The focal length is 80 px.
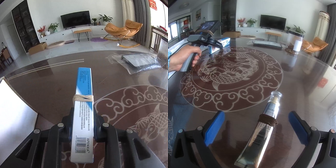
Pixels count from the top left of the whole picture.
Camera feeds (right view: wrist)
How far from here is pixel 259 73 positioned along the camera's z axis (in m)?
0.215

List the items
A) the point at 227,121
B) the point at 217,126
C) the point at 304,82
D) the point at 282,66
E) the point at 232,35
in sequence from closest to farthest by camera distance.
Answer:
the point at 217,126
the point at 227,121
the point at 304,82
the point at 282,66
the point at 232,35

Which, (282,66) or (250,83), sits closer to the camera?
(250,83)

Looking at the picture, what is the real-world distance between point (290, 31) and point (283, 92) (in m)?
0.339

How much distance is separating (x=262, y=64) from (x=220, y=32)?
3.970 metres

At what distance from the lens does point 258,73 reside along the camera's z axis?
0.216 meters

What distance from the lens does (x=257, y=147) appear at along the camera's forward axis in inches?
3.27

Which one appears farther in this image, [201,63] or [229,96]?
[201,63]

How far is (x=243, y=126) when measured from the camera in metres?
0.116

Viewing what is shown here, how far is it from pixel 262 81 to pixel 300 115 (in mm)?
119

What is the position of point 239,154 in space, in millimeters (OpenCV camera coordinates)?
(-21, 103, 82)

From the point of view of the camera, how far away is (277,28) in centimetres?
214.0

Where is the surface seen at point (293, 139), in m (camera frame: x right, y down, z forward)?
(0.070, 0.094, 0.097)

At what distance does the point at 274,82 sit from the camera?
194 millimetres

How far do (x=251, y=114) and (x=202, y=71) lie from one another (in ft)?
0.686

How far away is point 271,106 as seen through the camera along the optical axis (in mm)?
120

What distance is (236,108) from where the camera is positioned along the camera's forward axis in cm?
14.0
